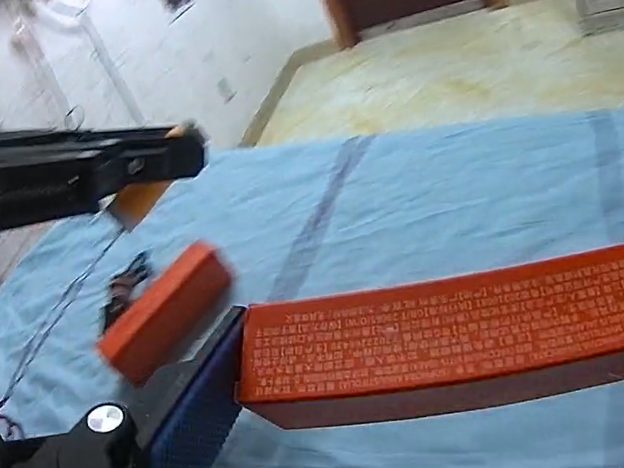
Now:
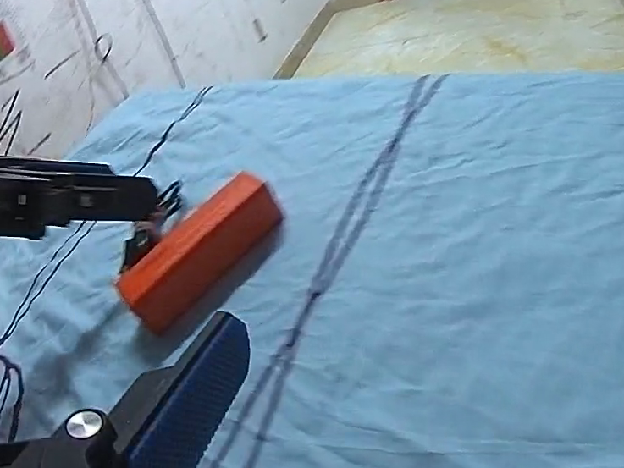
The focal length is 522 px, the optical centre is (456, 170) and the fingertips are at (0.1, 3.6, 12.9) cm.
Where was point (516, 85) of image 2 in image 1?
[434, 138]
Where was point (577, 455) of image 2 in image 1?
[478, 463]
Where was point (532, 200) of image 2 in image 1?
[443, 244]
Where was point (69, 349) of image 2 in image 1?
[61, 406]
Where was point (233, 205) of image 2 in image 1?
[188, 271]
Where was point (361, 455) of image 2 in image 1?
out of view
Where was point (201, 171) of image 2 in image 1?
[166, 240]
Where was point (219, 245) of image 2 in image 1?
[180, 305]
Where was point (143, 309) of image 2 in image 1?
[122, 364]
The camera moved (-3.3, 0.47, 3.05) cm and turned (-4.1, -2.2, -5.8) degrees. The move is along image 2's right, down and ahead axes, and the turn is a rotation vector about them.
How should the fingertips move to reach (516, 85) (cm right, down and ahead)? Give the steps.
Same point in image 1: (434, 138)
Lens distortion: small
Corrected for the turn = (434, 138) rotated by (4.1, 2.2, 5.8) degrees = (459, 99)
Shift in x = 459 - 516 = -57 px
Pixels from centre = 459 - 456 = 3 px
Depth = (focal length * move right - pixels from centre * move ahead) / shift = (522 * (-3.3) - 3 * 3.05) / (-57) = (-1722.6 - 9.15) / (-57) = -1731.75 / (-57) = 30.4 cm
Right of the camera = (x - centre x) * depth / focal length = (516 - 456) * 30.4 / 522 = 3.5 cm
Down from the camera = (y - centre y) * depth / focal length = (85 - 170) * 30.4 / 522 = -5.0 cm
Offset = (right, down, depth) - fingertips = (3.5, -5.0, 30.4) - (0.1, 3.6, 12.9) = (3.4, -8.6, 17.5) cm
Between the fingers? no
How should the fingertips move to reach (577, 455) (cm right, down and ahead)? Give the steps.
Same point in image 1: (478, 463)
Lens distortion: too large to triangulate
Depth: about 13.9 cm
Right of the camera: about 3.7 cm
Down from the camera: about 8.7 cm
Offset = (right, down, depth) - fingertips = (3.7, 8.7, 13.9) - (0.1, 3.6, 12.9) = (3.6, 5.1, 1.0) cm
Between the fingers? no
